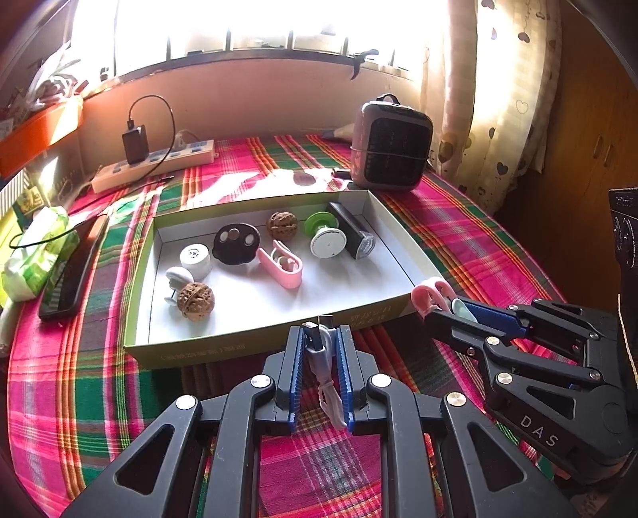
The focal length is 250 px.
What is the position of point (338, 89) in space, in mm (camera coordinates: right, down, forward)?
(47, -438, 477)

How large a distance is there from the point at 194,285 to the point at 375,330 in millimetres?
144

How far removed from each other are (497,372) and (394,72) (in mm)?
710

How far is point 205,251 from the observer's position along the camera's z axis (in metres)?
0.20

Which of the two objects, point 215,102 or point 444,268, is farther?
point 215,102

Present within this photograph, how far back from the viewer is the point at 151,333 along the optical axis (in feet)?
0.50

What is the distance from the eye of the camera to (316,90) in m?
0.47

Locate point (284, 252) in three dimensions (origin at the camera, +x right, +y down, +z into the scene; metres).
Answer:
(-0.029, -0.015, 0.208)

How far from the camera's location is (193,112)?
41.1cm

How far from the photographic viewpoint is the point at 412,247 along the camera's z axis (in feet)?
0.71

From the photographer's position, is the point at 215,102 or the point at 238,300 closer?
the point at 238,300

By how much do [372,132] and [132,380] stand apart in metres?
0.36

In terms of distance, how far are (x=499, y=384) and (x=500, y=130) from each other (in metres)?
0.89

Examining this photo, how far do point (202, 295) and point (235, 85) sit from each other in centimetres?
49.9

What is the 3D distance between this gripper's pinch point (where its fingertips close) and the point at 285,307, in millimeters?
65

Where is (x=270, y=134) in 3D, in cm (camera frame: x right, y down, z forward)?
(-11.3, -32.4, 51.0)

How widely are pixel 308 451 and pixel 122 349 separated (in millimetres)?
159

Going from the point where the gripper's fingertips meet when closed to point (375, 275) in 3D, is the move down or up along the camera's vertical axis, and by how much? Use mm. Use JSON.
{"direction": "up", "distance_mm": 30}

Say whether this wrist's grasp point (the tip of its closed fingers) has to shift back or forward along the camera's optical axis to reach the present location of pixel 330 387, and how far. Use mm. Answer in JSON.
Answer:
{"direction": "back", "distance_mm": 21}

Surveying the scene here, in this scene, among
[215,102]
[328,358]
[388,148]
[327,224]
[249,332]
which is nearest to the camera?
[328,358]

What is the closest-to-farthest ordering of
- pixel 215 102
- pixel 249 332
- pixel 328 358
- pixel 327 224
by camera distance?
pixel 328 358, pixel 249 332, pixel 327 224, pixel 215 102

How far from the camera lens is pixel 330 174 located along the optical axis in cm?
37.4

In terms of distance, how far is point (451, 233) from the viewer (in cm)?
29.8

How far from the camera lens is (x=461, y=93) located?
33.7 centimetres

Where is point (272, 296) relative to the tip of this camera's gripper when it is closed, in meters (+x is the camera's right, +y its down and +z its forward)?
(-0.037, -0.014, 0.065)

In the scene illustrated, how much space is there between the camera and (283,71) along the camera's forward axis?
16.20 inches

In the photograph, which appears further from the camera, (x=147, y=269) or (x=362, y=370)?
(x=147, y=269)
